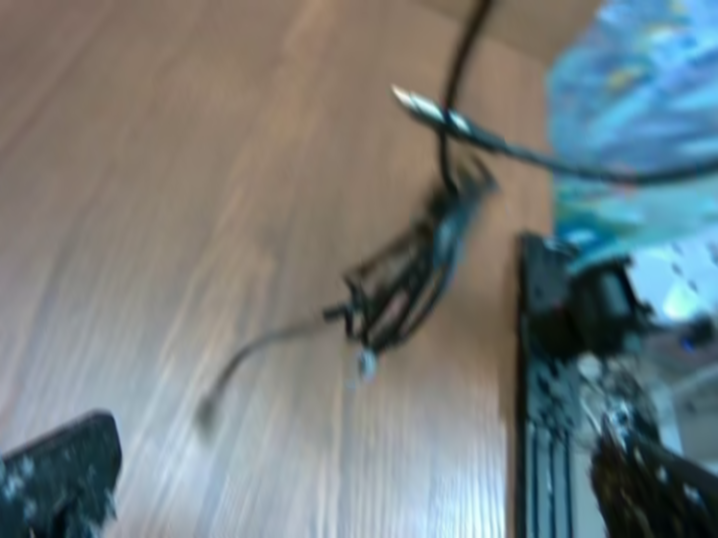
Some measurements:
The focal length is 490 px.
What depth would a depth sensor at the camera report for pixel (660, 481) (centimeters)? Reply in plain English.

From the lens, pixel (660, 481) is about 7.5 cm away.

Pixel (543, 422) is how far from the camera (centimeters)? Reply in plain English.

In camera coordinates, pixel (543, 422) has a depth of 51.0 cm.

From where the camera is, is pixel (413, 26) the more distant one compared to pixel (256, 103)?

yep

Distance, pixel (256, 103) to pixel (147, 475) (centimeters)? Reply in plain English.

A string stretched from pixel (256, 103) to pixel (147, 475) would measure 42.8 cm.

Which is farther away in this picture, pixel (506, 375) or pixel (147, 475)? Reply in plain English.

Given pixel (506, 375) and pixel (147, 475), the farther one from the lens is pixel (506, 375).

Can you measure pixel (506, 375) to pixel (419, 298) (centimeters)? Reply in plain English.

The direct distance between pixel (506, 375) and pixel (419, 298) works out to 13.2 cm.

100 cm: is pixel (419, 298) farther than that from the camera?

nope

